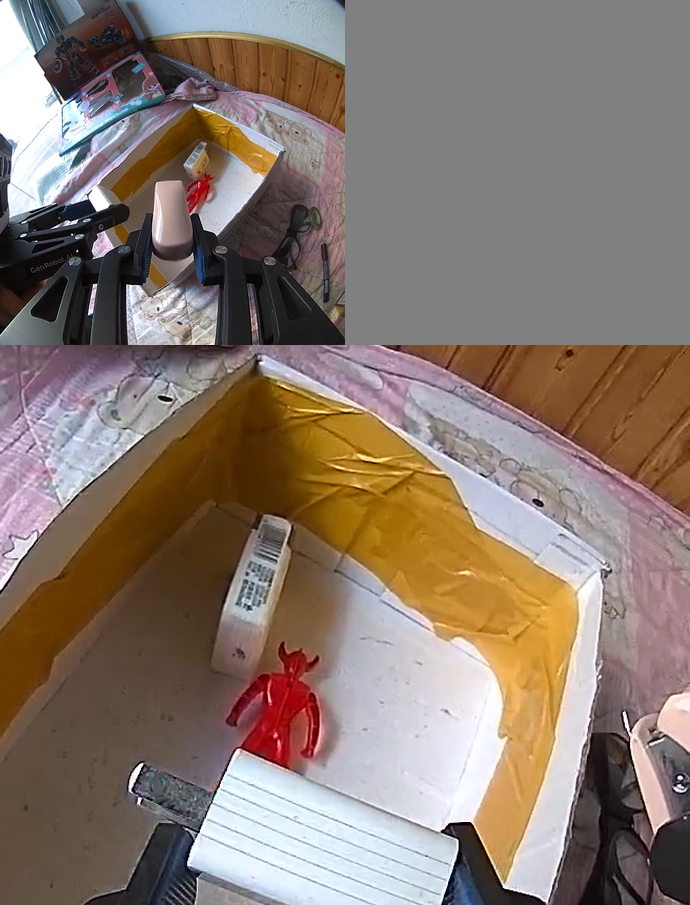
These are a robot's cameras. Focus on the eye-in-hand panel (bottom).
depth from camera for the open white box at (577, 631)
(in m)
0.323

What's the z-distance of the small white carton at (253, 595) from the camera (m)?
0.319

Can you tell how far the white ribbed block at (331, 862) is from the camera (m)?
0.100

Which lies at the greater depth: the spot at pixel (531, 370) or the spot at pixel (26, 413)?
spot at pixel (531, 370)

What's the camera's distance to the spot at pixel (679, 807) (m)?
0.120

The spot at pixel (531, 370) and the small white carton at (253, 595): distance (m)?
0.412

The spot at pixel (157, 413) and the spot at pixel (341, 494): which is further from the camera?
spot at pixel (157, 413)

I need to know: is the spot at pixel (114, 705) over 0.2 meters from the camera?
yes

